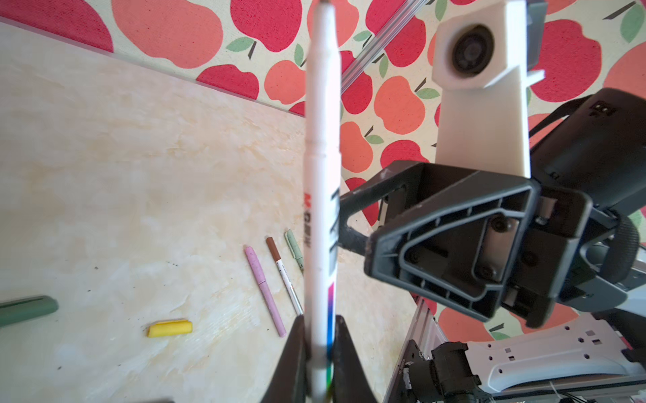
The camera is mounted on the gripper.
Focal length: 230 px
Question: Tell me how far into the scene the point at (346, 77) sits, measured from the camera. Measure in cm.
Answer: 81.5

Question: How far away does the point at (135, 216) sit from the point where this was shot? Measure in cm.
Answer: 28.6

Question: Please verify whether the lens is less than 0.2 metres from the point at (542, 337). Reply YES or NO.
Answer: NO

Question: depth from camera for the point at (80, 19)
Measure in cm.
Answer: 36.0

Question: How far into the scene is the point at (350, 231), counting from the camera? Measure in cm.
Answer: 11.5

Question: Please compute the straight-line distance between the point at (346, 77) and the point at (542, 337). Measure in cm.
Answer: 80.3

